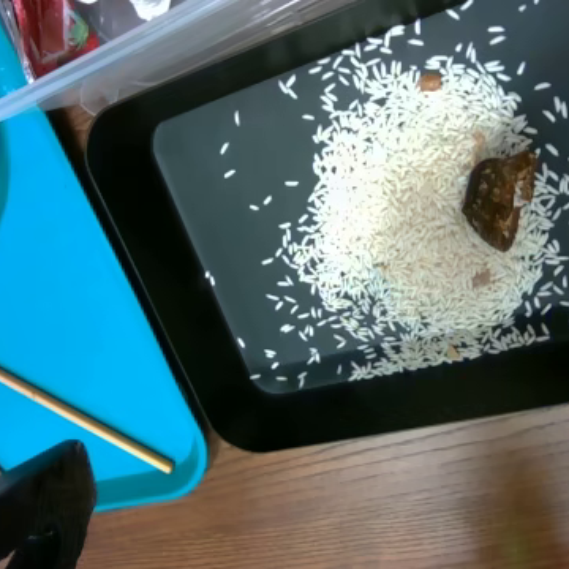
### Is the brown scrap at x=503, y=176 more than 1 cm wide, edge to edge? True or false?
True.

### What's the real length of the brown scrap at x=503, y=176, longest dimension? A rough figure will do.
I'd put the brown scrap at x=503, y=176 at 4 cm.

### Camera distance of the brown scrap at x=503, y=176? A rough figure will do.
The brown scrap at x=503, y=176 sits about 22 cm away.

